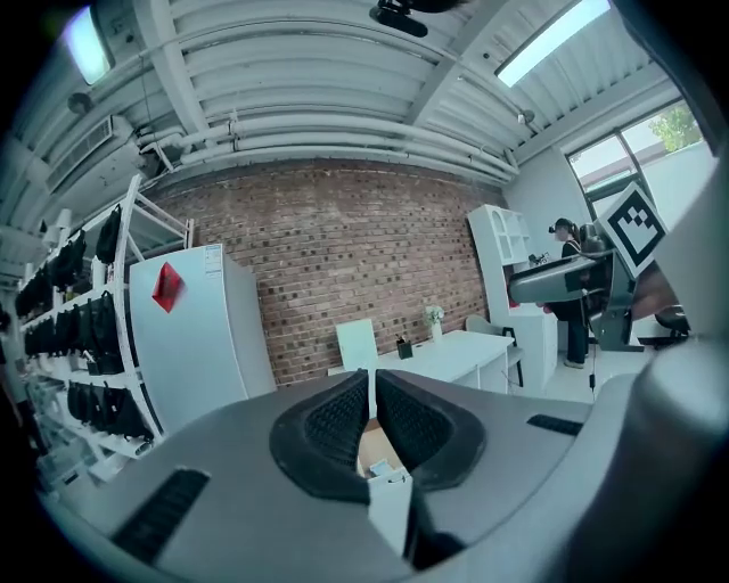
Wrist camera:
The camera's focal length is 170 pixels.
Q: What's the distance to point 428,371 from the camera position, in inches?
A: 34.6 inches.
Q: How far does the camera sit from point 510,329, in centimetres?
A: 140.1 centimetres.
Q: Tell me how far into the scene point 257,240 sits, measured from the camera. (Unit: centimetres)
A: 109.9 centimetres.
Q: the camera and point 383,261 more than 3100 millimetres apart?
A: No.
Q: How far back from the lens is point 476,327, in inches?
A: 60.7 inches.
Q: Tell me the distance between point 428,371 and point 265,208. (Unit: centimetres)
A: 156.8 centimetres.
